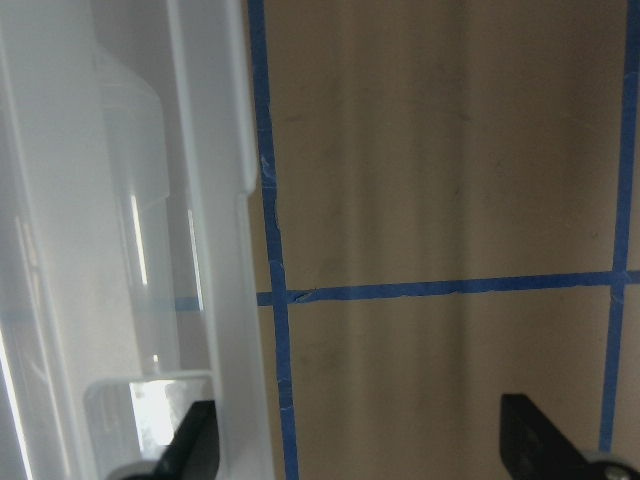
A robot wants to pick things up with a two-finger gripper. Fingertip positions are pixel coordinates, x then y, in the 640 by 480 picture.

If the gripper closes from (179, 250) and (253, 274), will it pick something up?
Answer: Yes

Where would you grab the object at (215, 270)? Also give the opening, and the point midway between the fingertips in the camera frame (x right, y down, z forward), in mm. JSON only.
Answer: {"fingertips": [[192, 261], [236, 274]], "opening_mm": 30, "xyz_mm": [-71, 18, 307]}

